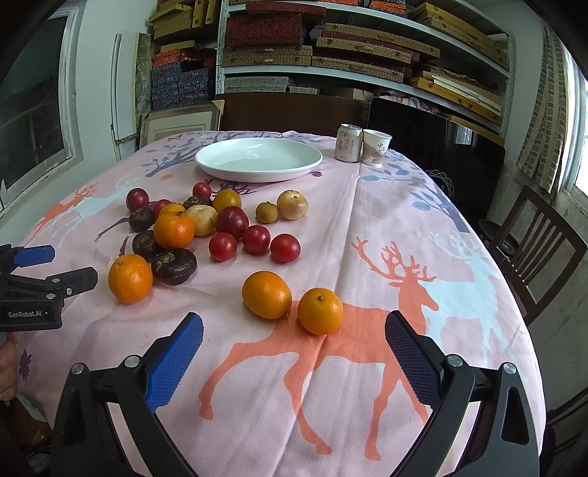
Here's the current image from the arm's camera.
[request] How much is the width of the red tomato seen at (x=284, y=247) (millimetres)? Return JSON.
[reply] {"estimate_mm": 30}
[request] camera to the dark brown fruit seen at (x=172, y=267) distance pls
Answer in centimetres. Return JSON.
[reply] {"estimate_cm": 18.6}
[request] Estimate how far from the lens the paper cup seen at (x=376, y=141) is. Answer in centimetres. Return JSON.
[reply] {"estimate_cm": 45.6}
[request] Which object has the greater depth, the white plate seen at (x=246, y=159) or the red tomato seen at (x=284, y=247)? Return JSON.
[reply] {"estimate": "white plate"}
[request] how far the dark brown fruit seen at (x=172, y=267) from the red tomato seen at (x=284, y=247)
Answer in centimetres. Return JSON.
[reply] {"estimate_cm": 11.0}
